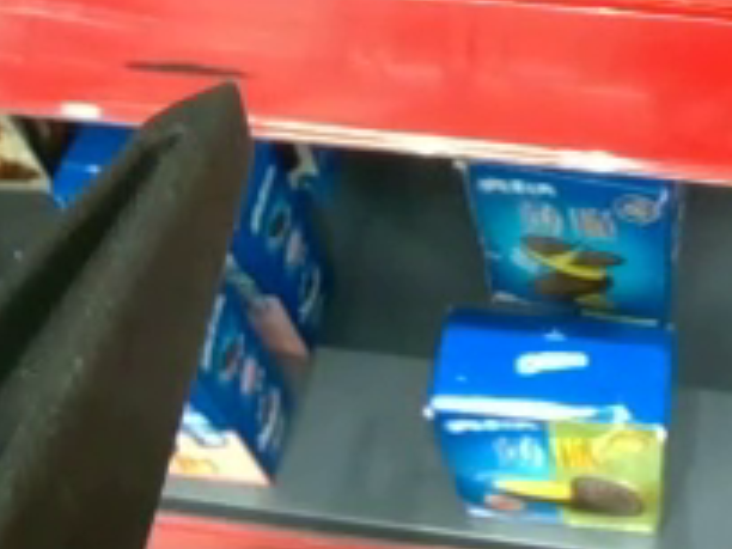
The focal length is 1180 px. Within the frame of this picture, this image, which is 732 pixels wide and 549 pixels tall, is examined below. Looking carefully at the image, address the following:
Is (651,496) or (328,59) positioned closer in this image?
(328,59)

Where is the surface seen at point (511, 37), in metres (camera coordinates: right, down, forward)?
(0.029, -0.047, 0.231)

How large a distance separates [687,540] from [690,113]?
1.204ft

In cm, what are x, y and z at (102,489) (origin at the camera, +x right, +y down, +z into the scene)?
(-1.9, 1.6, 9.8)

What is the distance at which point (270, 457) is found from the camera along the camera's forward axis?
0.600m

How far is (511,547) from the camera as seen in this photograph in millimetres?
564

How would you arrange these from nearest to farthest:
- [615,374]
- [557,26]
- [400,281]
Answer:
[557,26] → [615,374] → [400,281]

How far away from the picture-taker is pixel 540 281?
22.90 inches

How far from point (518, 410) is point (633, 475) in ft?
0.215

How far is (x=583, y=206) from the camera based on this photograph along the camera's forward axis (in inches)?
20.74

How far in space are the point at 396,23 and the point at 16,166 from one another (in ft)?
1.602

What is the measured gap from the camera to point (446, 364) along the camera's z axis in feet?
1.605

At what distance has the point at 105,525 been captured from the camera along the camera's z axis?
0.098 metres

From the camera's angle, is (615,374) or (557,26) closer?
(557,26)

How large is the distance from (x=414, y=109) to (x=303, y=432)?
0.384 m

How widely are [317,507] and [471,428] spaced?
129 mm

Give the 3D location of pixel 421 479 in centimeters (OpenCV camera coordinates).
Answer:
(2.9, 9.9, 58.9)

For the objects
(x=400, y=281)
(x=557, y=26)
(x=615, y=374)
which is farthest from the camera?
(x=400, y=281)

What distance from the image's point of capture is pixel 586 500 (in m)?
0.531

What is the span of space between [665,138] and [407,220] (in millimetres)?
421

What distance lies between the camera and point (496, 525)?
566 millimetres

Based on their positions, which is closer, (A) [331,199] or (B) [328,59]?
(B) [328,59]

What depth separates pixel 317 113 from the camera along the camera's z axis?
0.847 ft
